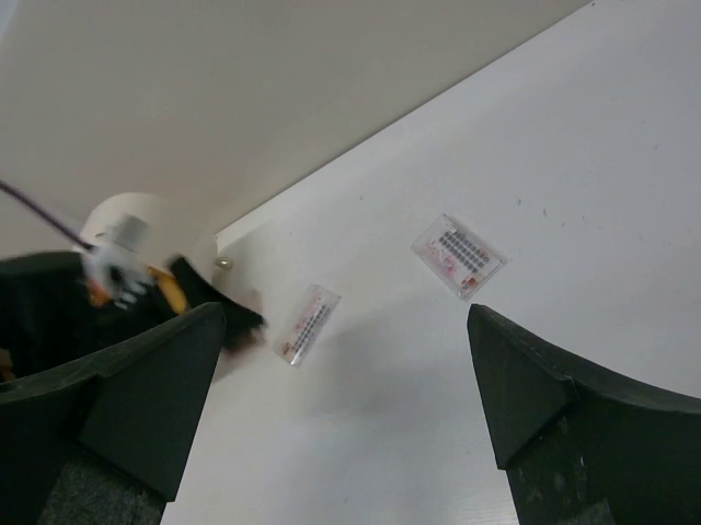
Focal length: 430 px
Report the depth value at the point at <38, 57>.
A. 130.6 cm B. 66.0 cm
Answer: B. 66.0 cm
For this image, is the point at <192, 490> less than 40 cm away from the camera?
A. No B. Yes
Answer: A. No
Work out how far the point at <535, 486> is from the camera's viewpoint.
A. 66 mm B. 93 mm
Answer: B. 93 mm
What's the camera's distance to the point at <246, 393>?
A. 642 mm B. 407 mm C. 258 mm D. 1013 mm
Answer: A. 642 mm
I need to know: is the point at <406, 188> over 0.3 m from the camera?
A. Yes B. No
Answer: A. Yes
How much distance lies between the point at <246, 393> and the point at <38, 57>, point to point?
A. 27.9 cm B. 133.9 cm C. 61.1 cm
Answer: C. 61.1 cm
